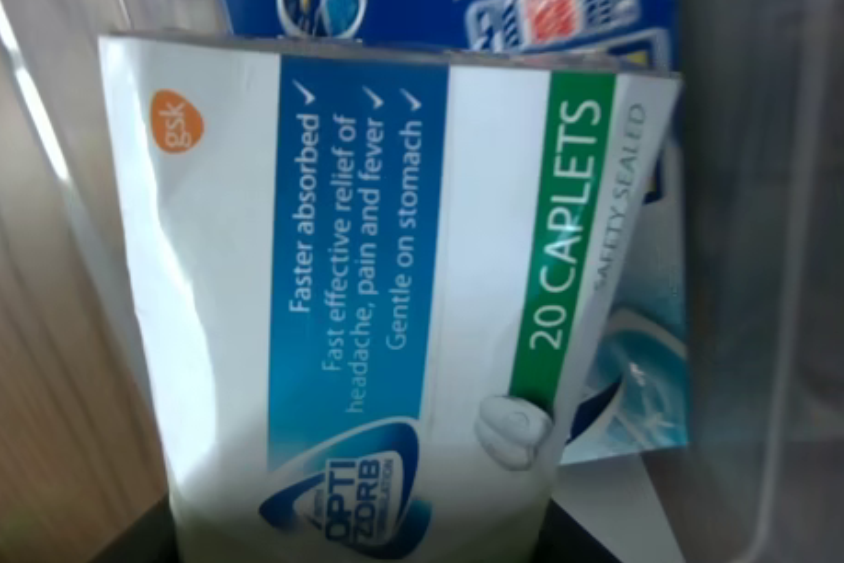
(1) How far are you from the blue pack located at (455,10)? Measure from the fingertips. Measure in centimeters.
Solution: 10.2 centimeters
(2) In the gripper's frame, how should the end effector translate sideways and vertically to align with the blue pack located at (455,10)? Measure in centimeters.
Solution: right 2.0 centimeters / up 7.4 centimeters
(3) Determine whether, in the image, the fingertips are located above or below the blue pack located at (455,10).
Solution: below
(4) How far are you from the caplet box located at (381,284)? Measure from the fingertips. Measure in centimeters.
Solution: 5.2 centimeters
